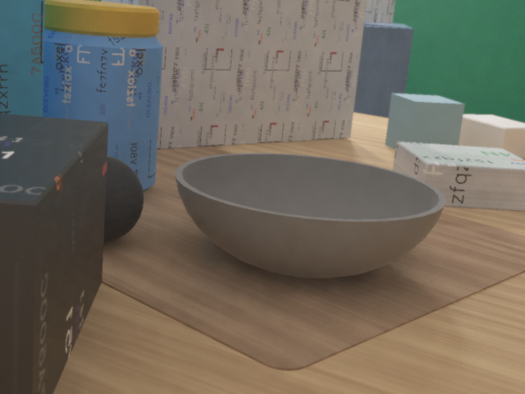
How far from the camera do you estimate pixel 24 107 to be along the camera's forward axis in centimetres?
37.7

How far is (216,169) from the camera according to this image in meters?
0.397

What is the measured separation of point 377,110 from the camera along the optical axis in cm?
220.4

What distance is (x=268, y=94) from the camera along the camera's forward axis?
0.626m

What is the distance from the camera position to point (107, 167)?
351 mm

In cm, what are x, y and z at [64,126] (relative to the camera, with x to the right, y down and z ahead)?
(-7.1, -2.5, 28.7)

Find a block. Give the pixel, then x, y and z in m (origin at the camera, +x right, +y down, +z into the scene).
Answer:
(493, 133), at (0.193, -0.053, 0.671)

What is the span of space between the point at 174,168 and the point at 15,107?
0.163m

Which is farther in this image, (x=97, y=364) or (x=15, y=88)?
(x=15, y=88)

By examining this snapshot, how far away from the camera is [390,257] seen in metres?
0.330

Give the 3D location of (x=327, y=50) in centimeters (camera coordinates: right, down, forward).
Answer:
(5.3, -11.9, 65.2)

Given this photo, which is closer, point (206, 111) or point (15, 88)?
point (15, 88)

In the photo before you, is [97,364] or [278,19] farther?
[278,19]

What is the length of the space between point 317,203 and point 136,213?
100 millimetres

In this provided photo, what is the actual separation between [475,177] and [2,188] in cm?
34.8

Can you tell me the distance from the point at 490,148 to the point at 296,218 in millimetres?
290

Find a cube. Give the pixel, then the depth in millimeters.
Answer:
[423,120], 639 millimeters

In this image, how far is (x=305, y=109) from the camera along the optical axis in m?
0.653

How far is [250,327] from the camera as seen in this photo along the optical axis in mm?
291
